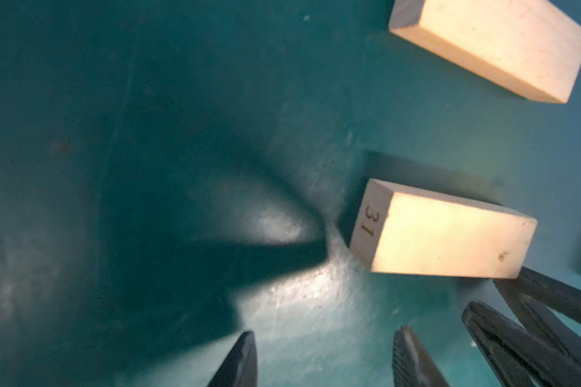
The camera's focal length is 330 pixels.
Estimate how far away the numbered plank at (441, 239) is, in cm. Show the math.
True size ~ 2.6 cm
Edge pixels: (434, 274), (451, 196)
Size in the image = sqrt((451 - 434)**2 + (274 - 196)**2) = 80 px
Depth = focal length * true size / size in the image = 330 * 2.6 / 80 = 10.7 cm
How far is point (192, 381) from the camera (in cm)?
9.9
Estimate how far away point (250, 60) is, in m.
0.09
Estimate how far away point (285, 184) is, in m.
0.10
